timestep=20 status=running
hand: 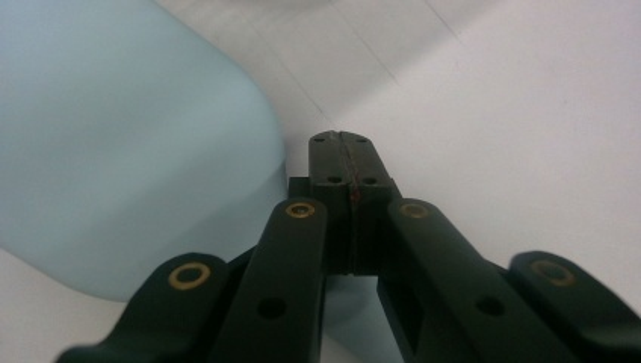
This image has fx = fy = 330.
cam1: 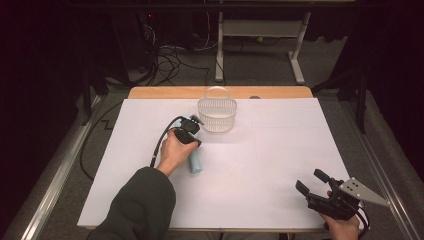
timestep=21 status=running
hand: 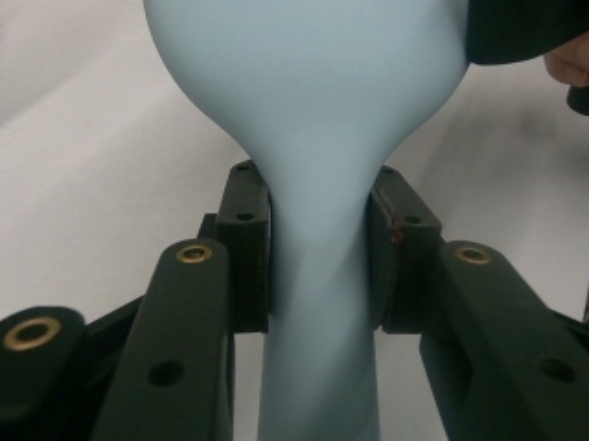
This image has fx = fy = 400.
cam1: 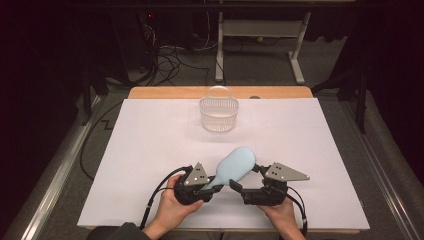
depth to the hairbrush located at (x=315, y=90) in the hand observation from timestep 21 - 7.7 centimetres
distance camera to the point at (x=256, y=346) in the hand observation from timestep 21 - 14.7 centimetres
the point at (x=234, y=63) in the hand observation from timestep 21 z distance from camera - 7.6 centimetres
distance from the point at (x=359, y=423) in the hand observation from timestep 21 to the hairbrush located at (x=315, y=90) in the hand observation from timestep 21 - 6.8 centimetres
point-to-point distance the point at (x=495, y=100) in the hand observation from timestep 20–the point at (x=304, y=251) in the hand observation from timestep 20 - 10.7 centimetres
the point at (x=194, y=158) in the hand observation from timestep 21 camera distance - 19.6 centimetres
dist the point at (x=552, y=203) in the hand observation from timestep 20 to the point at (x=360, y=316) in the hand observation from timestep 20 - 8.5 centimetres
